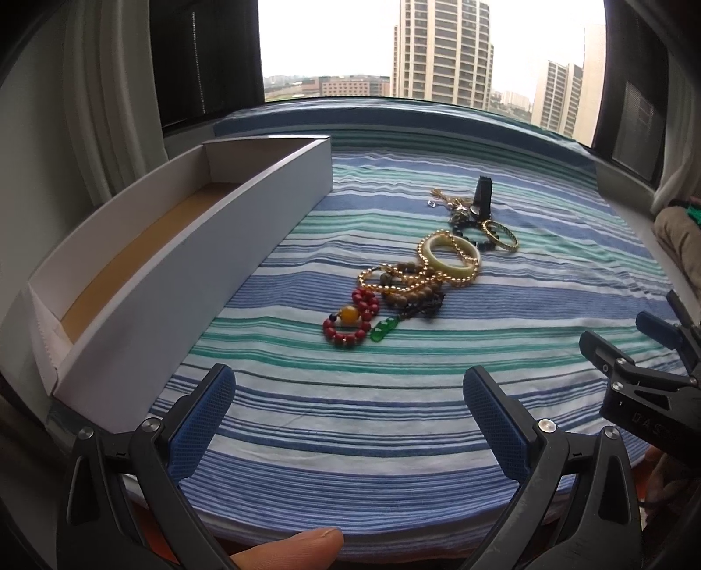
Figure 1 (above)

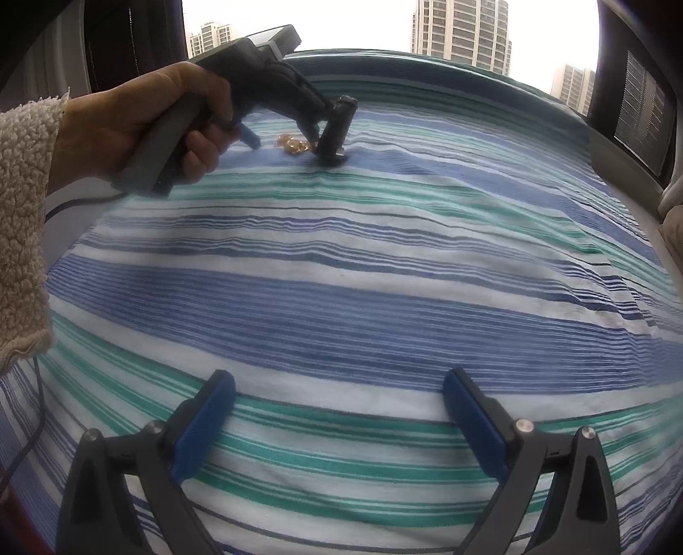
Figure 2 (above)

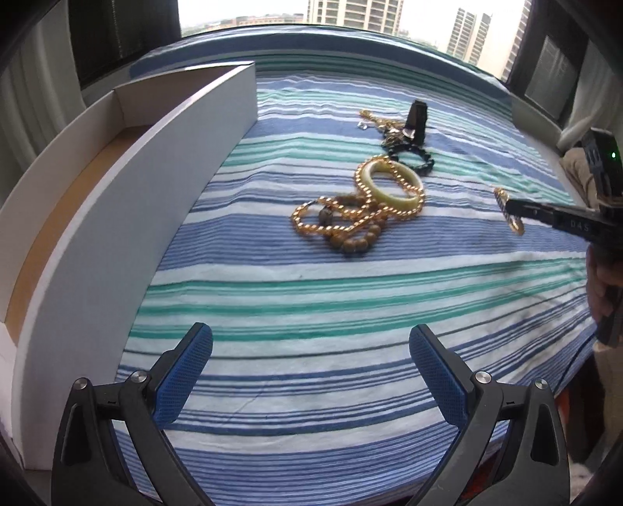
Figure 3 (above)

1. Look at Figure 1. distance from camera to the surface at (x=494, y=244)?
approx. 0.352 m
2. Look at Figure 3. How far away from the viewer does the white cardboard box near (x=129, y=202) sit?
approx. 0.139 m
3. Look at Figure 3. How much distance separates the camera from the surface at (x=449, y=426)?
approx. 0.136 m
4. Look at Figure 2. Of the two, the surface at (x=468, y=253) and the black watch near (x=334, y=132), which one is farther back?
the black watch near (x=334, y=132)
